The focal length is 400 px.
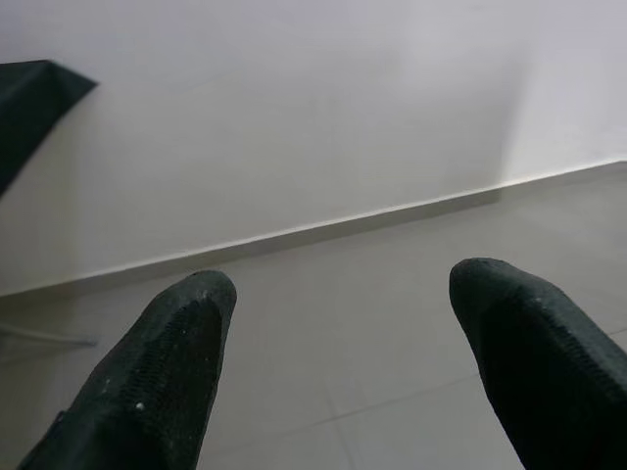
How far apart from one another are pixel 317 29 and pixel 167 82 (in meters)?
0.37

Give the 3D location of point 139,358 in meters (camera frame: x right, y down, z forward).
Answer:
(-0.028, 0.020, 0.063)

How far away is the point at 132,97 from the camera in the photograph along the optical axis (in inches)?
35.76

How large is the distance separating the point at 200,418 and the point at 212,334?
0.052 ft

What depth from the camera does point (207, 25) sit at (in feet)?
2.83

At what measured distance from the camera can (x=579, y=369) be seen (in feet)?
0.20

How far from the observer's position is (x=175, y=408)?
63 mm

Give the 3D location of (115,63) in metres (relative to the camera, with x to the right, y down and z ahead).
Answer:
(-0.439, -0.371, 0.865)

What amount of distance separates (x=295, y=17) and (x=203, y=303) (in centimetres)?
95.7

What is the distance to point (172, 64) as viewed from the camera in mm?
891

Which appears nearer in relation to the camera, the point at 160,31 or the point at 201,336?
the point at 201,336

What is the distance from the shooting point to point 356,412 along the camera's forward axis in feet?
2.85

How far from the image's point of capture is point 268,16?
88.1 cm

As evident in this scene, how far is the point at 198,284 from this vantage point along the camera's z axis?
8.8 centimetres

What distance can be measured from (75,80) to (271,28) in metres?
0.44

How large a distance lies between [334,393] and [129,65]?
0.86 metres

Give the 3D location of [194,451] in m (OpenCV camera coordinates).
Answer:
(-0.023, 0.041, 0.074)

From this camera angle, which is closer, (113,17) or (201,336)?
(201,336)

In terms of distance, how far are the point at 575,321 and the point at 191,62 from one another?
0.98 metres

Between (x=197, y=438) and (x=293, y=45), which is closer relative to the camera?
(x=197, y=438)

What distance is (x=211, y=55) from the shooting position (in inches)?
35.37
